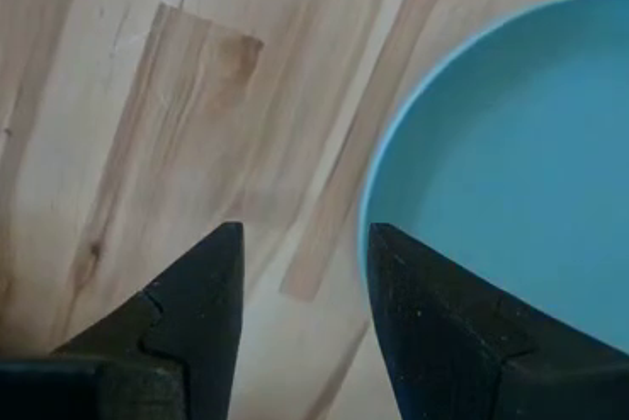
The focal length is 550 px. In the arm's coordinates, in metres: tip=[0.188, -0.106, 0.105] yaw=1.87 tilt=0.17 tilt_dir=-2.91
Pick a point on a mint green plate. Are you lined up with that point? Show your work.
Mint green plate: pixel (590, 174)
Where the gripper would land: (284, 146)
Error right in the image: about 0.127 m
Error up in the image: about -0.012 m
Image right, in the arm's axes = (cos(yaw), sin(yaw)) = (cos(1.87), sin(1.87)) = (-0.295, 0.956)
Image up, in the arm's axes = (-sin(yaw), cos(yaw)) = (-0.956, -0.295)
Move = error right * image right + error up * image up = 0.127 * (-0.295, 0.956) + (-0.012) * (-0.956, -0.295) = (-0.026, 0.125) m
New position = tip + move = (0.188, -0.106) + (-0.026, 0.125) = (0.162, 0.019) m
Length of the move = sqrt((-0.026)^2 + 0.125^2) = 0.128 m
Lined up (within 0.02 m)? 0.128 >= 0.02, so no
